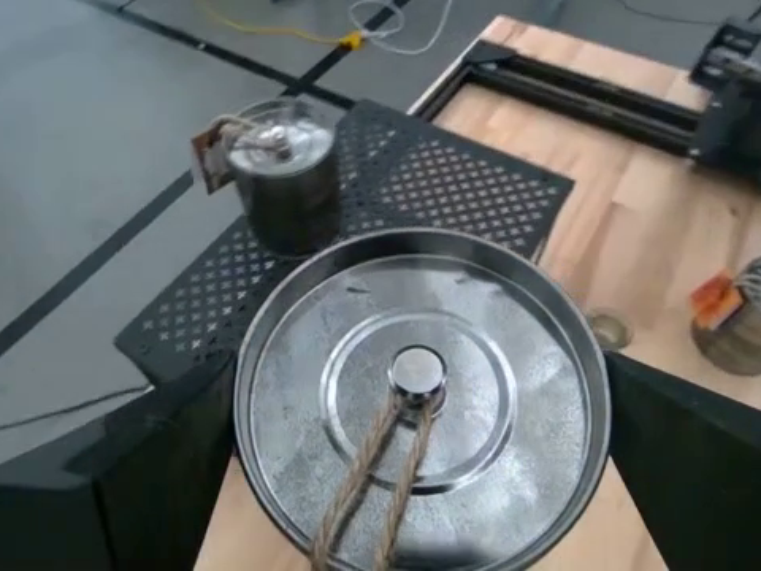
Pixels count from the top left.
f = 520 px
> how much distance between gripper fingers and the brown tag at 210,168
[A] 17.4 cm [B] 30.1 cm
B
